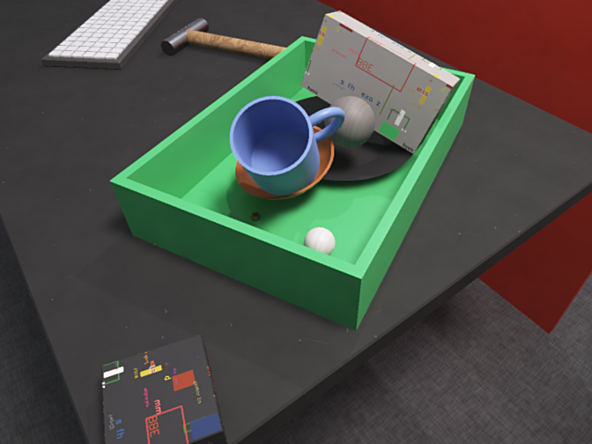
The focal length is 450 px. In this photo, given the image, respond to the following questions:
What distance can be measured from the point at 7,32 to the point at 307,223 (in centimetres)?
76.5

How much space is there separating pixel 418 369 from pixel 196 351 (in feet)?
2.610

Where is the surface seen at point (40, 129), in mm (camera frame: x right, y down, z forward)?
(-349, -128, 648)

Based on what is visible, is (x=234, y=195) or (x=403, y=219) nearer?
(x=403, y=219)

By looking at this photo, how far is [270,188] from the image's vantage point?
460mm

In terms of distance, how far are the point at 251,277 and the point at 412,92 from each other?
277mm

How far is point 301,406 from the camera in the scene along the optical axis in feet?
1.231

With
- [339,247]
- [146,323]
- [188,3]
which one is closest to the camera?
[146,323]

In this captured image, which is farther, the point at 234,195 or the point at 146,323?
the point at 234,195

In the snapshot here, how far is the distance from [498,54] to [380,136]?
0.455 m

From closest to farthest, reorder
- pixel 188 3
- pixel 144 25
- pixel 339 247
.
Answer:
pixel 339 247, pixel 144 25, pixel 188 3

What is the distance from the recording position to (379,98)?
1.735ft

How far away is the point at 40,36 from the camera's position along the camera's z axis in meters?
0.872

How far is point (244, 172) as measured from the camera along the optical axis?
1.732 ft

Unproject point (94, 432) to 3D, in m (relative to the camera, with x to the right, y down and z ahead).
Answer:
(-0.150, 0.157, 0.350)

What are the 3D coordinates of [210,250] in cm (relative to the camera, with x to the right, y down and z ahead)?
(-8.0, 2.7, 43.4)

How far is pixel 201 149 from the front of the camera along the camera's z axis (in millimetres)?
533

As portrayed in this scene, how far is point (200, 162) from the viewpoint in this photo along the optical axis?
540 mm

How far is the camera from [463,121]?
63.5cm

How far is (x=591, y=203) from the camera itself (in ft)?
2.746

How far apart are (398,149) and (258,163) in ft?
0.616

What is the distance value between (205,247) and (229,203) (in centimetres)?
9.8

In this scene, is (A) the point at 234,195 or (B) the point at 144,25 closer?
(A) the point at 234,195
